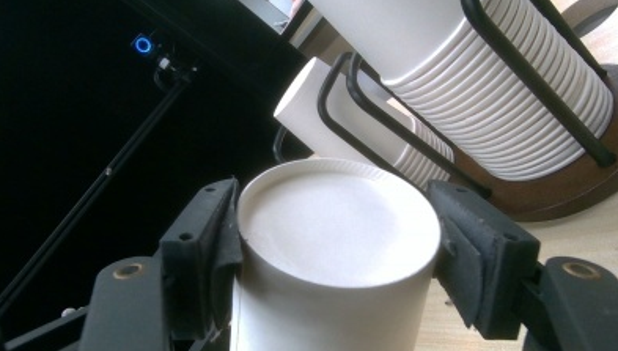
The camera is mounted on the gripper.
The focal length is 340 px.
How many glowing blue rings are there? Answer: One
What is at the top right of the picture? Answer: A stack of white paper cups
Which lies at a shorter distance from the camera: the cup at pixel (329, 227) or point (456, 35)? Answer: The cup at pixel (329, 227), by the look of it.
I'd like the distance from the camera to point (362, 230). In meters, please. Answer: Approximately 0.086 meters.
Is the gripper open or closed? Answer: The gripper is partly open, with its jaws on either side of a white cup.
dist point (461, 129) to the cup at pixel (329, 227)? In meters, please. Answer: Straight line: 0.136 meters.
